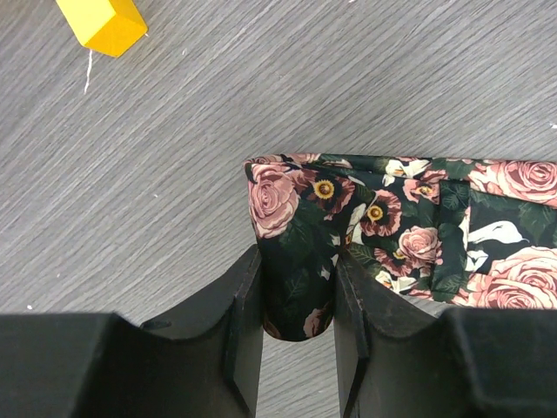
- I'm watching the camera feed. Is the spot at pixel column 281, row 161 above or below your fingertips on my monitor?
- Above.
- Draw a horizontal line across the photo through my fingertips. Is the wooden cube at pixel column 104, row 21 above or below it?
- Above.
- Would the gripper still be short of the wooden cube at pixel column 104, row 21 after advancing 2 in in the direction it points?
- Yes.
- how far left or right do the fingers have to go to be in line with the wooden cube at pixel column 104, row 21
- Left: 3.5 in.
